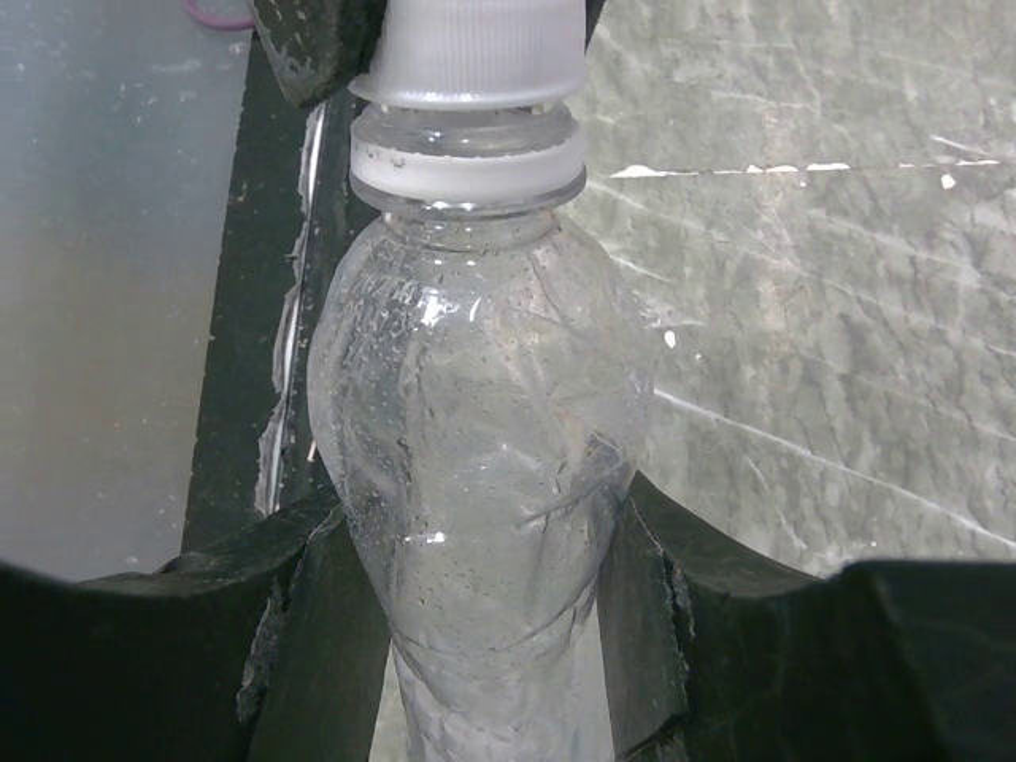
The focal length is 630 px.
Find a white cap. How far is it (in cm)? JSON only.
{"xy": [450, 54], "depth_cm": 6.7}
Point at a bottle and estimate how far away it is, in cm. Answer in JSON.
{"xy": [481, 373], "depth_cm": 8.3}
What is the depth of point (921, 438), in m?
0.266
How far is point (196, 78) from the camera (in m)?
0.385
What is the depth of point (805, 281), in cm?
28.7
